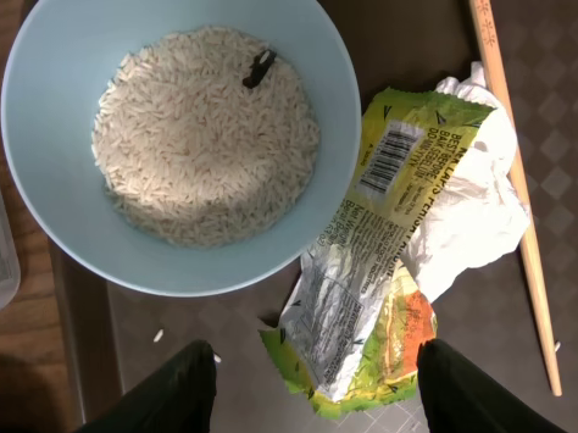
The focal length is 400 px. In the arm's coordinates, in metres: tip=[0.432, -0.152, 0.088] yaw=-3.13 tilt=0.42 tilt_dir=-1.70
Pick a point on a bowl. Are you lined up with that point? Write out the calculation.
Bowl: pixel (78, 34)
Going straight down, the gripper lands at: (303, 284)
Error right in the picture: about -0.084 m
Error up in the picture: about 0.099 m
Picture right, in the arm's axes = (cos(yaw), sin(yaw)) = (cos(-3.13), sin(-3.13)) = (-1.000, -0.012)
Picture up, in the arm's axes = (-sin(yaw), cos(yaw)) = (0.012, -1.000)
Move = error right * picture right + error up * picture up = -0.084 * (-1.000, -0.012) + 0.099 * (0.012, -1.000) = (0.085, -0.098) m
Goal = tip + move = (0.432, -0.152) + (0.085, -0.098) = (0.517, -0.250) m
Distance to move = sqrt(0.085^2 + (-0.098)^2) = 0.130 m
Lined up (within 0.02 m)? 0.130 >= 0.02, so no
